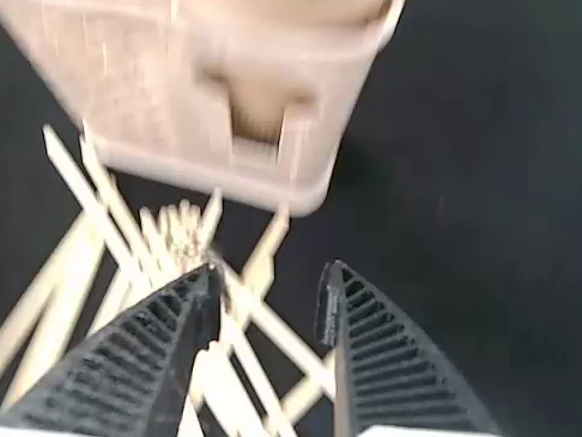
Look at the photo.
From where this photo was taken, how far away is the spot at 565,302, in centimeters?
approximately 29.5 centimeters
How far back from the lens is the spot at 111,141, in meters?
approximately 0.298 meters
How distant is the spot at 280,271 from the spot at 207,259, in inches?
approximately 1.6 inches
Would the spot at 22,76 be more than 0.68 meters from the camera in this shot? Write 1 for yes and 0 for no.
0
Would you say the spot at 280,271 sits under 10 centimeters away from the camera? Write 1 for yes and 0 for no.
0
